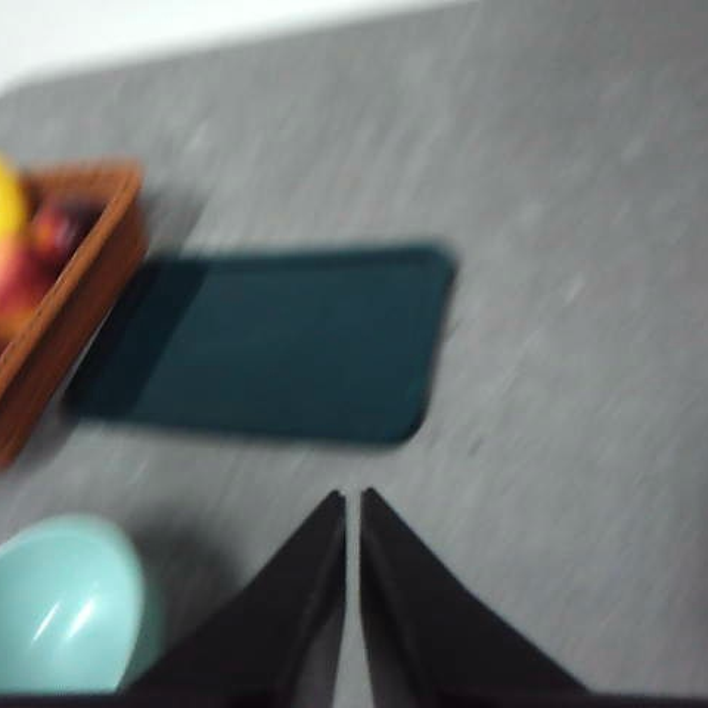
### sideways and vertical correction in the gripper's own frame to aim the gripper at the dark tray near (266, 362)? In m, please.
left 0.056, down 0.094

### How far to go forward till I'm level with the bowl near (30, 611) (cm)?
18.2

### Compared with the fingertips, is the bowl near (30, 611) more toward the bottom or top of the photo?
bottom

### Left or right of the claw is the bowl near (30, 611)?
left

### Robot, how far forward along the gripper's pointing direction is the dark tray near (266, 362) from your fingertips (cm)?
30.6

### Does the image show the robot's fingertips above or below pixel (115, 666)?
above

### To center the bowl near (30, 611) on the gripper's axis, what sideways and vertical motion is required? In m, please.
left 0.173, down 0.189

